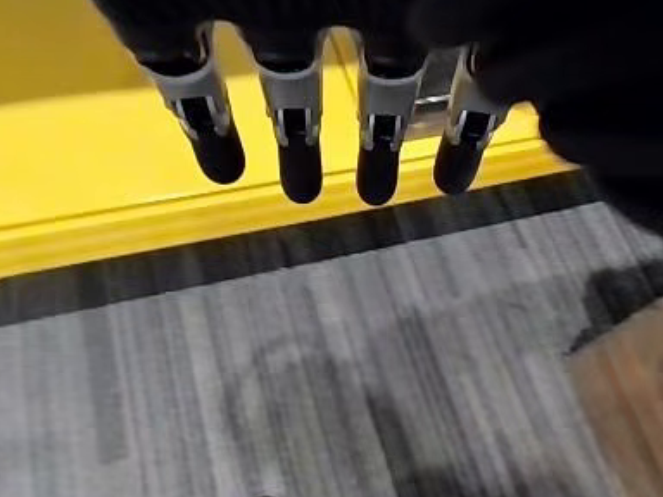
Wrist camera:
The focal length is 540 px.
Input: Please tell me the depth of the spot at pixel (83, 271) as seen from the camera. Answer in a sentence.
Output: From where the picture was taken, the spot at pixel (83, 271) is about 65.6 cm away.
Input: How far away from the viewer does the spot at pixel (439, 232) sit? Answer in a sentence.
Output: Measured from the camera, the spot at pixel (439, 232) is 73.4 cm away.
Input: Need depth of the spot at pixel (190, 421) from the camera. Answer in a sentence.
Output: The depth of the spot at pixel (190, 421) is 57.6 cm.
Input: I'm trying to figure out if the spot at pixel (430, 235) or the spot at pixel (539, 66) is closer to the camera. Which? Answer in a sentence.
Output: In this photo, of the spot at pixel (430, 235) and the spot at pixel (539, 66), the one closer to the camera is the spot at pixel (539, 66).
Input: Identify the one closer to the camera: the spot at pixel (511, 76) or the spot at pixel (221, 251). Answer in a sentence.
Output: The spot at pixel (511, 76) and the spot at pixel (221, 251) differ in depth, and the closer of them is the spot at pixel (511, 76).
